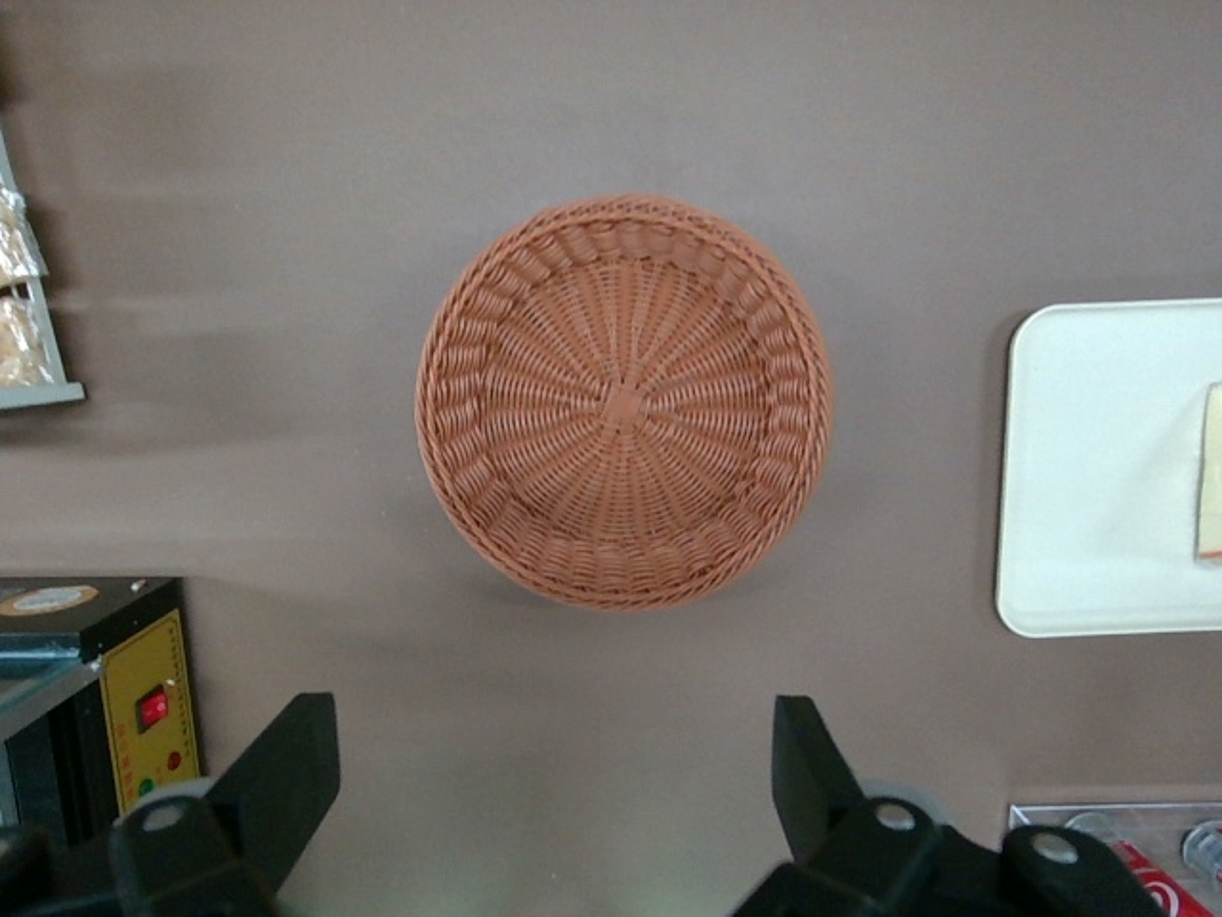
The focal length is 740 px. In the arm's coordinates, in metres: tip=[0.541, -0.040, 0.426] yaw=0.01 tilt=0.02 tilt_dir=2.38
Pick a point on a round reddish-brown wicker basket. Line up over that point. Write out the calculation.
Round reddish-brown wicker basket: pixel (623, 402)
Where the gripper would land: (605, 455)
Gap right in the image ≈ 0.014 m
Gap up in the image ≈ 0.042 m
Image right, in the arm's axes = (cos(yaw), sin(yaw)) = (cos(0.01), sin(0.01)) = (1.000, 0.010)
Image up, in the arm's axes = (-sin(yaw), cos(yaw)) = (-0.010, 1.000)
Move = gap right × image right + gap up × image up = 0.014 × (1.000, 0.010) + 0.042 × (-0.010, 1.000) = (0.014, 0.042) m
Goal = tip + move = (0.541, -0.040) + (0.014, 0.042) = (0.555, 0.002) m
Length of the move = √(0.014² + 0.042²) = 0.044 m
Lined up before the move (within 0.02 m)? 0.044 ≥ 0.02, so no
